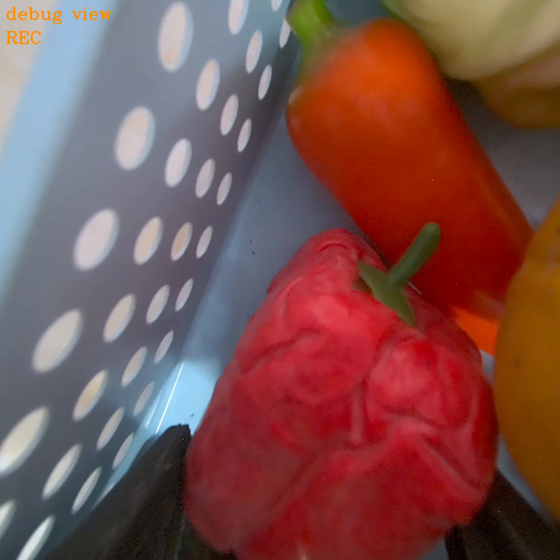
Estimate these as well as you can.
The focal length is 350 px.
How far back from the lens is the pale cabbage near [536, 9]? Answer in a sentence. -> Its depth is about 6.4 centimeters.
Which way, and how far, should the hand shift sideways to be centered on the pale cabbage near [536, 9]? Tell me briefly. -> Maybe 4.3 centimeters to the right.
